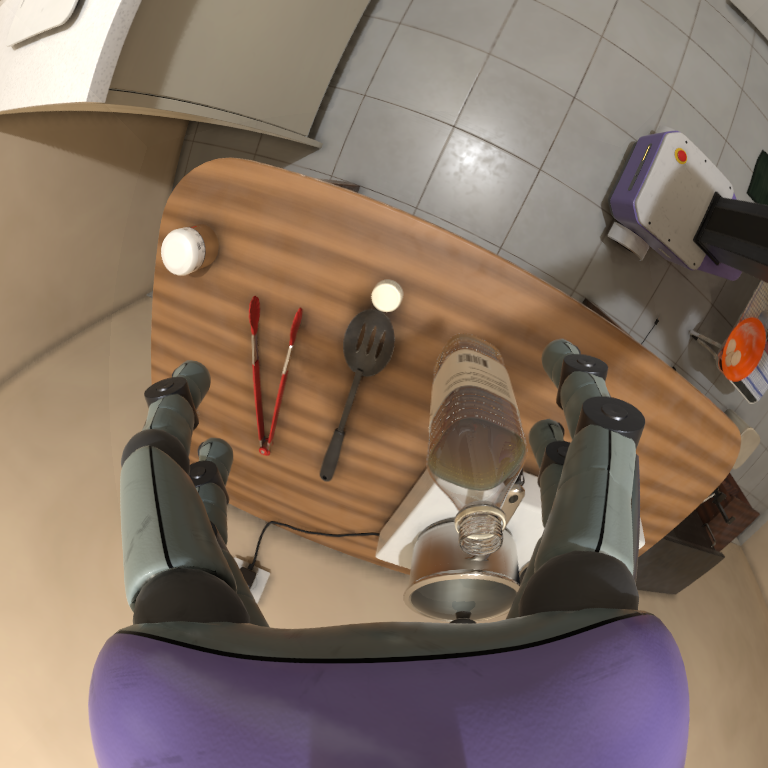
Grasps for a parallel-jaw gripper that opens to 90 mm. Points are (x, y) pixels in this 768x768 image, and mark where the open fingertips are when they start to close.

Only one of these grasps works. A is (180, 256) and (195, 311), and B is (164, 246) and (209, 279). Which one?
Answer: B

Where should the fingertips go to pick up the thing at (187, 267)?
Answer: [[183, 220], [198, 277]]

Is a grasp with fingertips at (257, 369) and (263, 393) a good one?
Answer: No

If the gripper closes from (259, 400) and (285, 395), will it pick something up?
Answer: No

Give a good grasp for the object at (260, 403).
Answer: [[246, 381], [275, 387]]

